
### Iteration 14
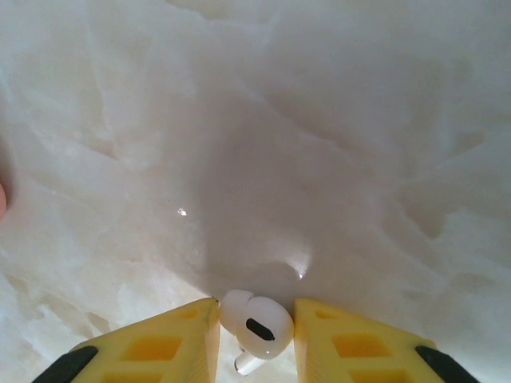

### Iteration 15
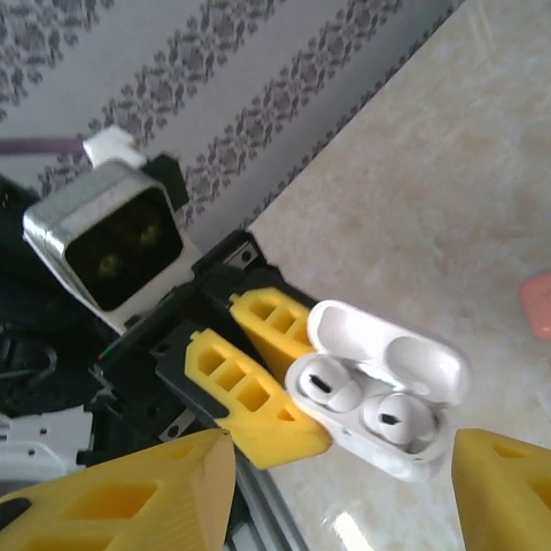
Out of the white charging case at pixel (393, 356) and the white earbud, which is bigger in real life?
white charging case
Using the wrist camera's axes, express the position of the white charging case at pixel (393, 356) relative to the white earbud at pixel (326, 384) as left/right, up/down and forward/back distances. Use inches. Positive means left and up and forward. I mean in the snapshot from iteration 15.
[-0.9, +0.4, +0.0]
